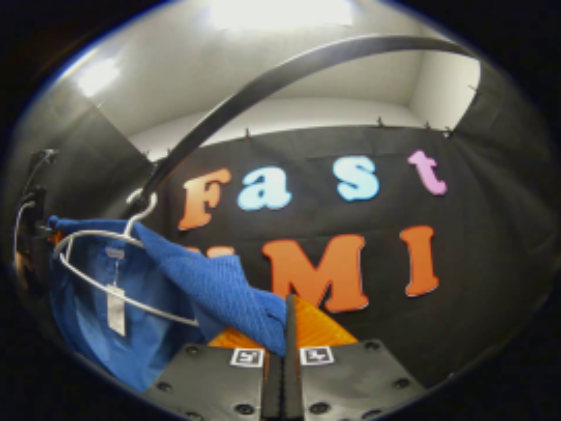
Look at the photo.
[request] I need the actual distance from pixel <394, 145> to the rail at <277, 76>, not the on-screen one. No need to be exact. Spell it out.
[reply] Ninety-five centimetres
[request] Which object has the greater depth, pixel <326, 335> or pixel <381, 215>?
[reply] Pixel <381, 215>
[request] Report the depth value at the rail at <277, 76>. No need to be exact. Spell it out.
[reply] Nine centimetres
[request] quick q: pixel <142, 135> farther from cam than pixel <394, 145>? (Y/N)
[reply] Y
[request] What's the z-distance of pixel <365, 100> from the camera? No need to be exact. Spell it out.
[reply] One hundred seventy-five centimetres
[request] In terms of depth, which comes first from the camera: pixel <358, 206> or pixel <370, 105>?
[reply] Pixel <358, 206>
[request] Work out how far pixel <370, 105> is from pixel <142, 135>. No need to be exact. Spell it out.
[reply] Two hundred eighty-six centimetres
